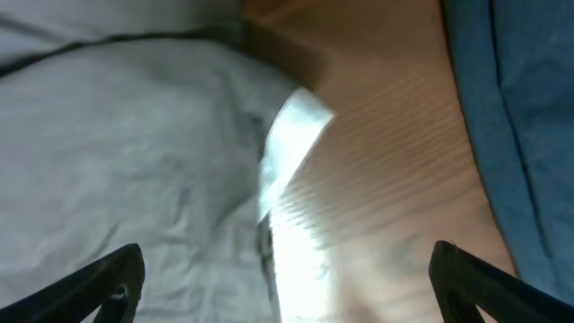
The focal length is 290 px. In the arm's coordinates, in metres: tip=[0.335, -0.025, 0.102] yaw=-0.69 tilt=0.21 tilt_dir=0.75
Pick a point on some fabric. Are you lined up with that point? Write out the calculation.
Fabric: pixel (511, 39)
Where the gripper would land: (280, 178)
Offset right in the image: about 0.138 m
Offset up in the image: about 0.088 m
Image right, in the arm's axes = (cos(yaw), sin(yaw)) = (cos(-0.69), sin(-0.69)) = (0.771, -0.637)
Image up, in the arm's axes = (-sin(yaw), cos(yaw)) = (0.637, 0.771)
Move = offset right * image right + offset up * image up = 0.138 * (0.771, -0.637) + 0.088 * (0.637, 0.771) = (0.162, -0.020) m
Goal = tip + move = (0.335, -0.025) + (0.162, -0.020) = (0.497, -0.045) m
Distance to move = sqrt(0.162^2 + (-0.020)^2) = 0.163 m
Lined up (within 0.02 m)? 0.163 >= 0.02, so no
